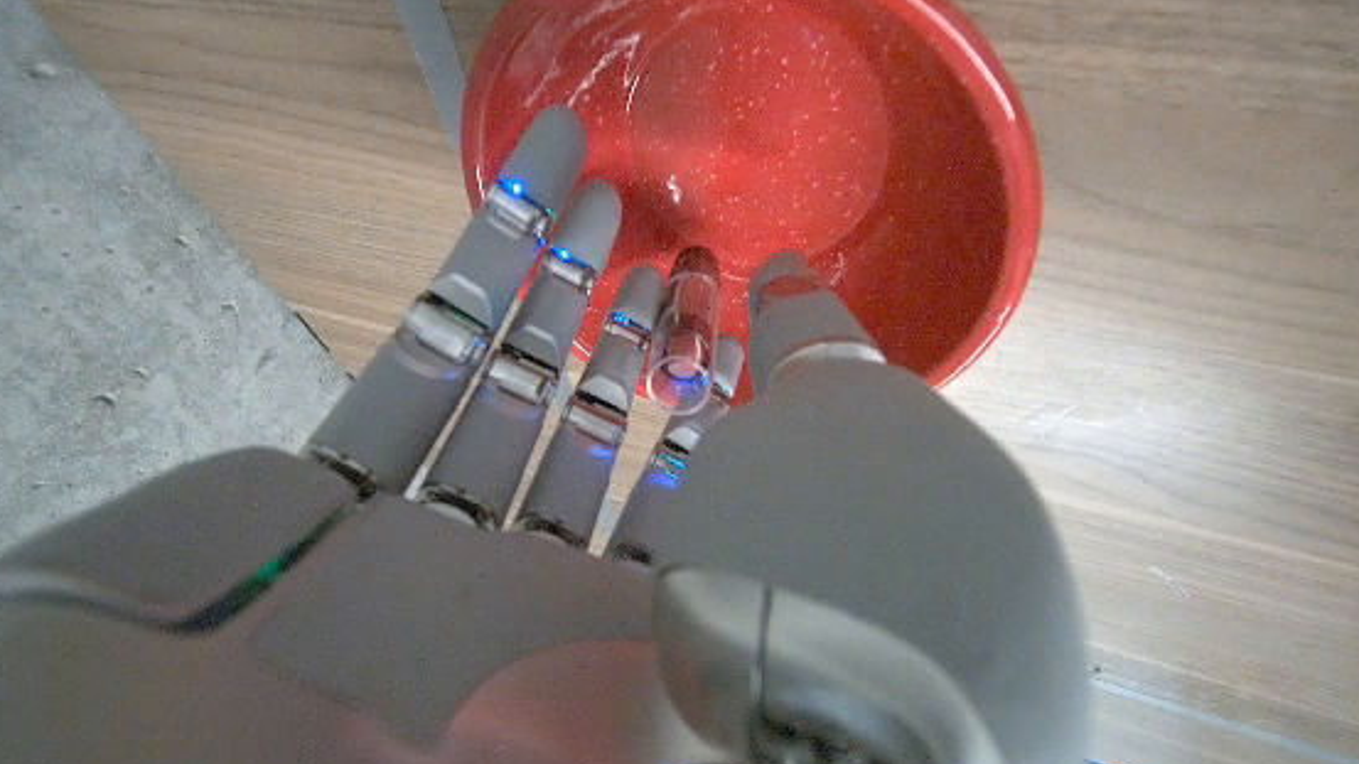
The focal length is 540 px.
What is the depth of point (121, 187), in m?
0.303
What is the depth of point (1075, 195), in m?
0.167
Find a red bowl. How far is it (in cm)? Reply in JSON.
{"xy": [790, 92], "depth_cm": 16.9}
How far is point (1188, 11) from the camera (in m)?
0.127
